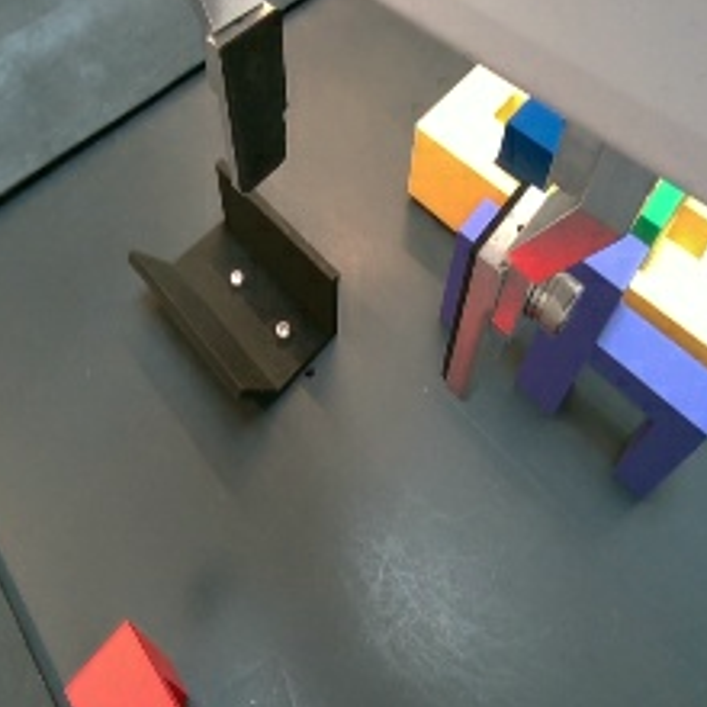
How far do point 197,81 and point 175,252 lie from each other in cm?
16.8

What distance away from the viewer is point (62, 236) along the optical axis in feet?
1.277

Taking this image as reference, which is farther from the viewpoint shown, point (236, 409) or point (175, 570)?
point (236, 409)

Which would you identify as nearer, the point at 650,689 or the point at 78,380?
the point at 650,689

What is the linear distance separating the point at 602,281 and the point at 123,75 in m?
0.418

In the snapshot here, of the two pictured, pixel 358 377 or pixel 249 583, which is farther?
pixel 358 377

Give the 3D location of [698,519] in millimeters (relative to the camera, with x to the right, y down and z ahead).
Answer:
(210, 76, 314)

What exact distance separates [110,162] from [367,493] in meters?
0.316

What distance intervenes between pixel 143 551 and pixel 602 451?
29.0 cm

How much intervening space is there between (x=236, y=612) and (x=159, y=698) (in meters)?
0.081

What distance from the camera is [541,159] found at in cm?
33.6

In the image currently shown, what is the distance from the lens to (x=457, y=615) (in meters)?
0.282

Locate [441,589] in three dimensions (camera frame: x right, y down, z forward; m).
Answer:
(0.050, 0.101, 0.288)

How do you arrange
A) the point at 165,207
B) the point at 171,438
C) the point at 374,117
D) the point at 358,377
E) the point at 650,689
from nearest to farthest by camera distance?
the point at 650,689, the point at 171,438, the point at 358,377, the point at 165,207, the point at 374,117

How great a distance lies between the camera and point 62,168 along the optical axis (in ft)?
1.387

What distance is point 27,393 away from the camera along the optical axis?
0.327 metres

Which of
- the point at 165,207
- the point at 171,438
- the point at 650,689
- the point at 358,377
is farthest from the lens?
the point at 165,207

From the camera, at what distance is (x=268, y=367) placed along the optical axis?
0.338m

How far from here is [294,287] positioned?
359 mm

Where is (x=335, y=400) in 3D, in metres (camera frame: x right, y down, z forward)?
(-0.012, 0.024, 0.337)

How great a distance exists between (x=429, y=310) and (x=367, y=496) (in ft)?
0.394

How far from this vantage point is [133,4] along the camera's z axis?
0.449 metres

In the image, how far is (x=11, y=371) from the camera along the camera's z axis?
0.335 metres
